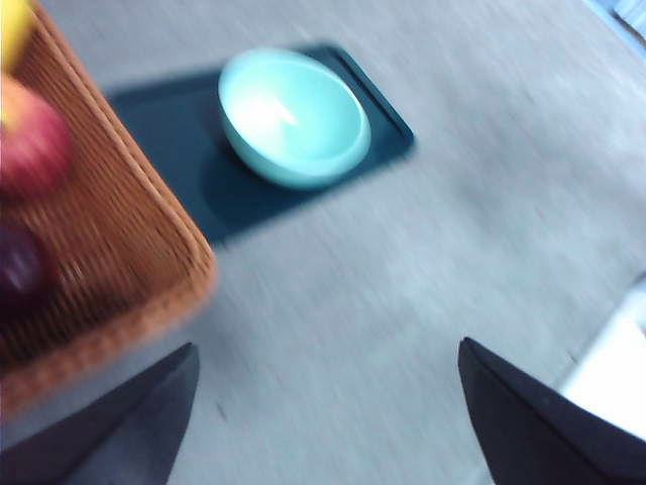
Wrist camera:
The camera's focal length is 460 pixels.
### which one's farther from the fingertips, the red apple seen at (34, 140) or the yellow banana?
The yellow banana

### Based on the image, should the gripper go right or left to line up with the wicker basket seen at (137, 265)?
Left

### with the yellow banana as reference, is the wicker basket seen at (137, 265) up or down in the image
Down

